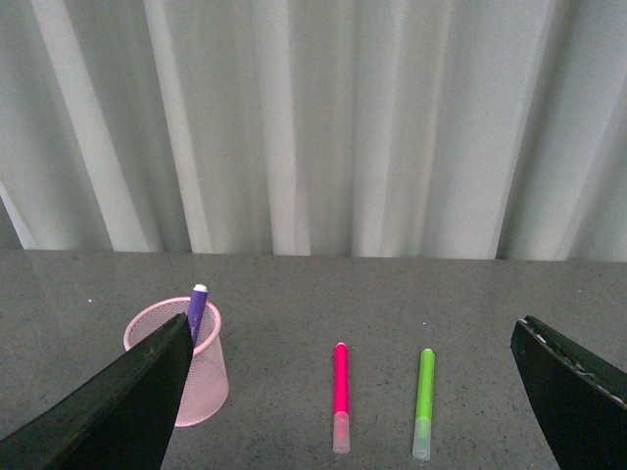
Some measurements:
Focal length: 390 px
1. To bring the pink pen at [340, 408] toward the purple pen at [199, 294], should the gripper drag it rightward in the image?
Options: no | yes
no
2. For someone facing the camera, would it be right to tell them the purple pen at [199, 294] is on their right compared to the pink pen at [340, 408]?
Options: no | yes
yes
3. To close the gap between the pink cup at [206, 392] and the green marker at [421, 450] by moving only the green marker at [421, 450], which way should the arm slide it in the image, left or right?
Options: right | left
left
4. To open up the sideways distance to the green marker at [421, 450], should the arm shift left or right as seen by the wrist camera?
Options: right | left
left
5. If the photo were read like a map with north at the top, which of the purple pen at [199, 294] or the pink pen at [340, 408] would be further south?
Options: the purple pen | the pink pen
the pink pen
